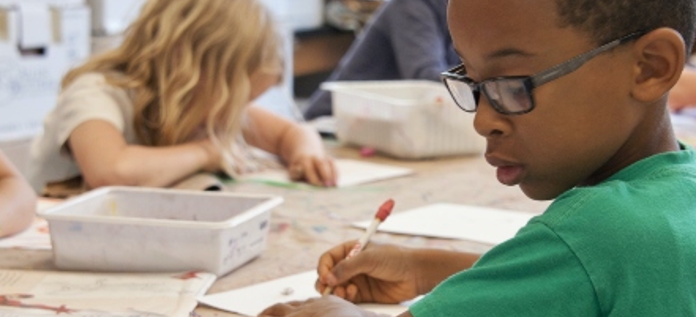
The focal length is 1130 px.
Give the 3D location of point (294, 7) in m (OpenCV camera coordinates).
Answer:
(-0.20, -0.56, 4.20)

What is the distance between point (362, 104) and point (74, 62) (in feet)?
4.16

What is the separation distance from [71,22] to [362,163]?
1.38 meters

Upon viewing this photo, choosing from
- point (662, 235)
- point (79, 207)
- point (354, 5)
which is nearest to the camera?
point (662, 235)

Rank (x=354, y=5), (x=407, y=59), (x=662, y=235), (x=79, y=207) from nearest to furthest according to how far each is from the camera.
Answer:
(x=662, y=235), (x=79, y=207), (x=407, y=59), (x=354, y=5)

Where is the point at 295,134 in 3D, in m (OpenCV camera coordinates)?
(-0.09, -0.04, 1.95)

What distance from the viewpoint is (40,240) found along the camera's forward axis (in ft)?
4.50

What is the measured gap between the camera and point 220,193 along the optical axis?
1.33 metres

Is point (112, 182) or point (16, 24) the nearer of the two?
point (112, 182)

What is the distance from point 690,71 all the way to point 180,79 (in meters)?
1.11

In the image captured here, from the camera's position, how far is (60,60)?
3.03 m

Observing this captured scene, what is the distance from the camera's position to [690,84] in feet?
7.24

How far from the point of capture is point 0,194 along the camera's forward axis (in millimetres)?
1450

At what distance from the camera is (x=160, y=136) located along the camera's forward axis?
1.80m

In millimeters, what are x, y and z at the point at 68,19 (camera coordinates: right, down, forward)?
(-744, -370, 3029)

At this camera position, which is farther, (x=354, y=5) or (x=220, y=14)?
(x=354, y=5)

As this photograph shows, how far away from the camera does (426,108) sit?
1.95m

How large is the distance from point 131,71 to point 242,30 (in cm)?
20

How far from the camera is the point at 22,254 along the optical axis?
130cm

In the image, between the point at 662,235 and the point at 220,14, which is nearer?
the point at 662,235

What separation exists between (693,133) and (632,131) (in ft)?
4.72

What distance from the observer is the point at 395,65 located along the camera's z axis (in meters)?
2.71

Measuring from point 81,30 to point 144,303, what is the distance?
213cm
